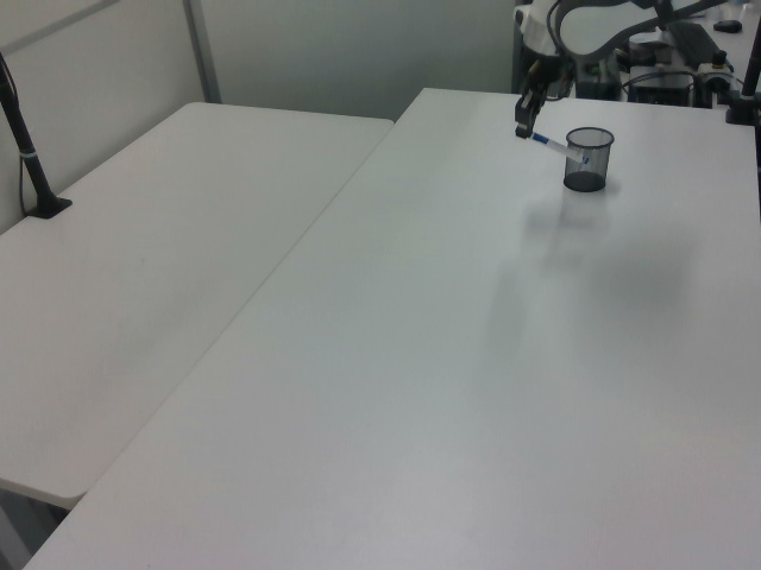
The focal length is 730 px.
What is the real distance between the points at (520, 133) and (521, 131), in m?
0.006
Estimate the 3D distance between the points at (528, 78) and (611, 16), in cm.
24.2
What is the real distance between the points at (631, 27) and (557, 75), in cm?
22.9
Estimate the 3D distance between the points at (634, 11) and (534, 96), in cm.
27.6
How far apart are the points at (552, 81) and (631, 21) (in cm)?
24.0
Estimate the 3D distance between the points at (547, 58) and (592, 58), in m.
0.154
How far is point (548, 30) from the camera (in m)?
1.138
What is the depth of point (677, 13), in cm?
94.8
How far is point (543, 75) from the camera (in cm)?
120.3
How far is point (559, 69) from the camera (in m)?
1.201
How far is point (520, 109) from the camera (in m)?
1.235
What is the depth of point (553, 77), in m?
1.208
